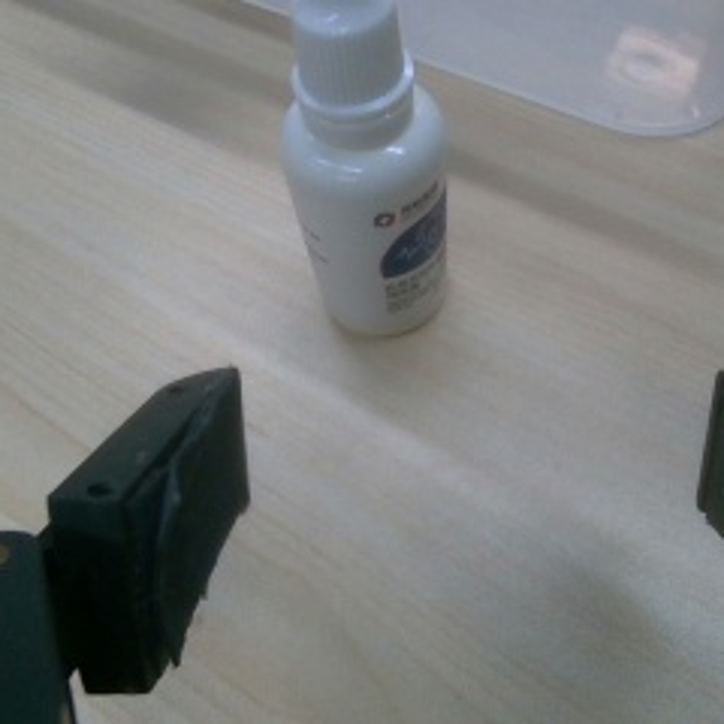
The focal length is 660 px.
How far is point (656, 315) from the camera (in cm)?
15.5
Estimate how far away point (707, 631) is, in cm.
12.2
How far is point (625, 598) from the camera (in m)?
0.126
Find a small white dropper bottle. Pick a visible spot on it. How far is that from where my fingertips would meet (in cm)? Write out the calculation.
Where the fingertips would meet: pixel (464, 400), depth ≈ 11.2 cm
Small white dropper bottle: pixel (369, 188), depth ≈ 11.3 cm
Ahead = object depth - fingertip depth = 11.3 - 11.2 = 0.1 cm
Right of the fingertips ≈ -1.6 cm
Down from the fingertips ≈ -3.6 cm
Total distance = sqrt(ahead^2 + right^2 + down^2) = sqrt(0.1^2 + (-1.6)^2 + (-3.6)^2) = 3.9 cm
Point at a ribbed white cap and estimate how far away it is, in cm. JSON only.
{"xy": [351, 49], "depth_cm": 9.7}
